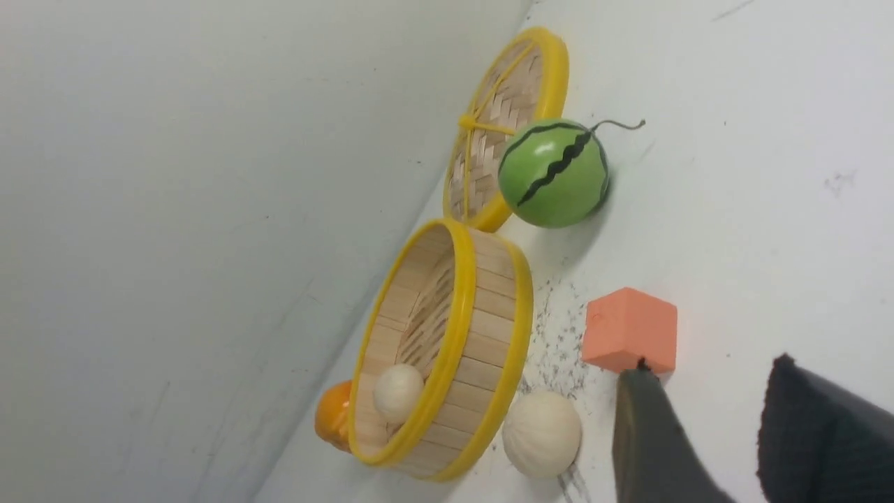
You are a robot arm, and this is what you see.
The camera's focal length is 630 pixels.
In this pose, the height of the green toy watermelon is 0.071 metres.
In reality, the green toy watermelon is 0.074 metres wide.
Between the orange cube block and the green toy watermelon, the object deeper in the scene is the green toy watermelon.
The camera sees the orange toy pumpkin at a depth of 0.649 metres.
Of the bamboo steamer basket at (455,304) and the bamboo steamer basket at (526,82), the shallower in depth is the bamboo steamer basket at (455,304).
